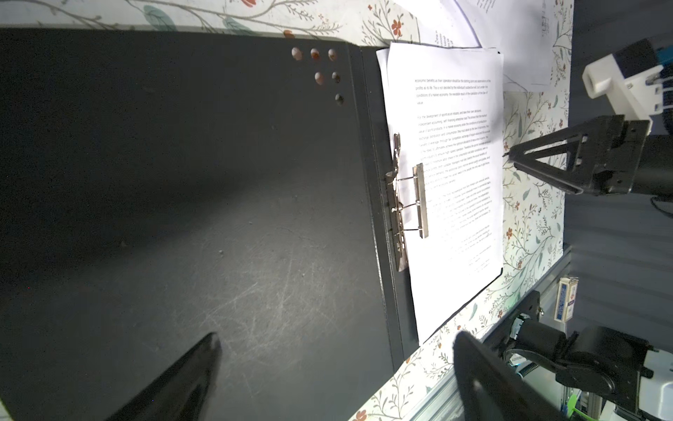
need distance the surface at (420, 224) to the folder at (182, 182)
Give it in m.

I get 0.216 metres.

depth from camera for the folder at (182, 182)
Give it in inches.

Maybe 5.5 inches.

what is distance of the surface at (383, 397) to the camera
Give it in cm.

That's 26.3 centimetres.

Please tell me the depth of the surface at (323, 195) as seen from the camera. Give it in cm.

Close to 18.9 centimetres.

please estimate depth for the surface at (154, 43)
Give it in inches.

That's 5.0 inches.

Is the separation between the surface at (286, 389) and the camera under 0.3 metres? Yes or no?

yes

